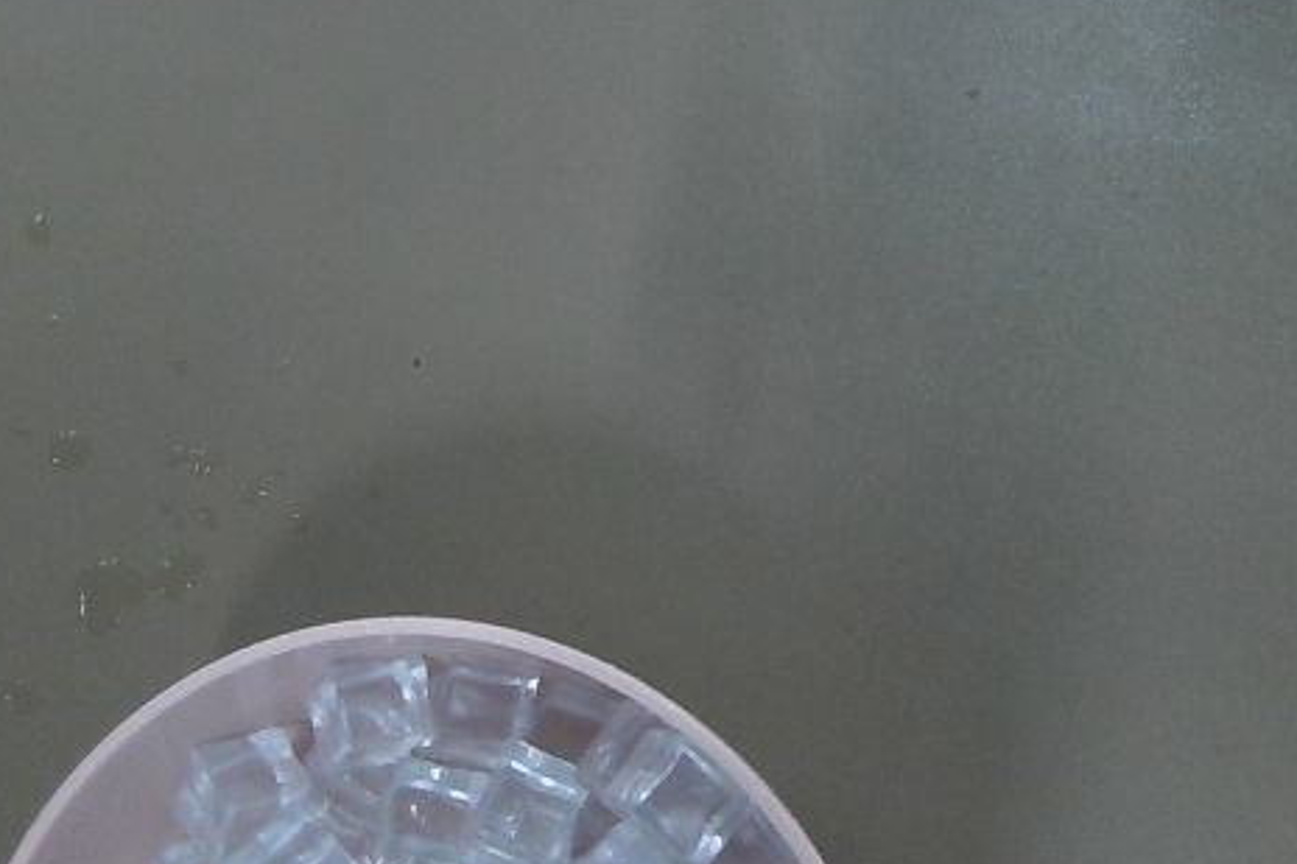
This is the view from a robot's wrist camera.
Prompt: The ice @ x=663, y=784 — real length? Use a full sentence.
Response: Judging from the image, the ice @ x=663, y=784 is about 0.027 metres long.

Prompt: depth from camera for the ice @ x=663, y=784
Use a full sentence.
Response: From the viewpoint of this photo, the ice @ x=663, y=784 is 0.265 metres away.

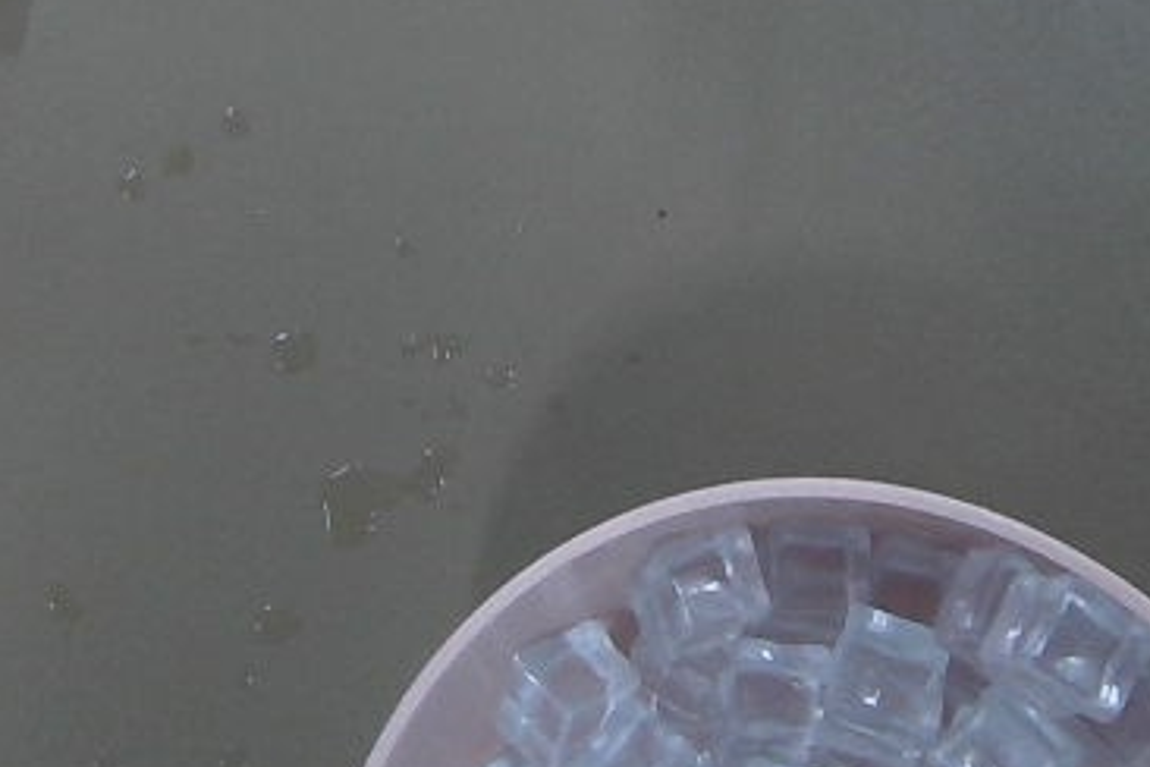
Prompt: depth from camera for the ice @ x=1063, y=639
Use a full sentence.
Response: From the viewpoint of this photo, the ice @ x=1063, y=639 is 0.274 metres away.

